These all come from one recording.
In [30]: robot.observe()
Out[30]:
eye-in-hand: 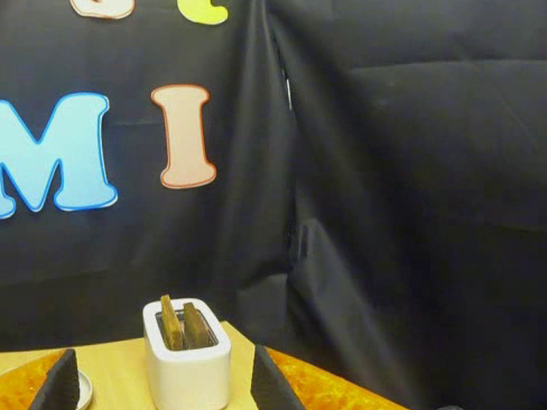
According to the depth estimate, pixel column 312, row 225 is forty-four inches from the camera.
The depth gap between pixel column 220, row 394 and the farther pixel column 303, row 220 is twenty-five inches.
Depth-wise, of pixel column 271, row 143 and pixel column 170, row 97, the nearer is pixel column 170, row 97.
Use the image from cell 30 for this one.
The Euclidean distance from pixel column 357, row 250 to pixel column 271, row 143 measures eighteen inches.
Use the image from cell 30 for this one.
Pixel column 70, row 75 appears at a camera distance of twenty-nine inches.
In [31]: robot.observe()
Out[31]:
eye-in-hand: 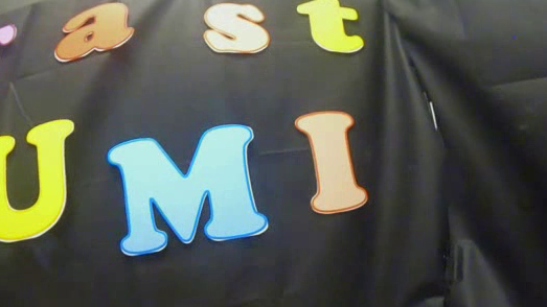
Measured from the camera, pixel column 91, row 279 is twenty-seven inches away.
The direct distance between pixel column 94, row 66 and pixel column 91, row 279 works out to twenty-six inches.
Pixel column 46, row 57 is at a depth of thirty-two inches.
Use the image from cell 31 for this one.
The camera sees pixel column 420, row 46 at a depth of forty-two inches.
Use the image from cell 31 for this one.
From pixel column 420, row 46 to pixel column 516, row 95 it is seventeen inches.
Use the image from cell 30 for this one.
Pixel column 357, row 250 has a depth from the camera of thirty-nine inches.
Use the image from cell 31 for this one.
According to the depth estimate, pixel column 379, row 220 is thirty-six inches from the camera.
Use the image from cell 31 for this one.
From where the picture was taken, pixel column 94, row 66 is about thirty-three inches away.
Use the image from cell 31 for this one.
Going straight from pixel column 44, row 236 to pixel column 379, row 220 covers thirty-six inches.
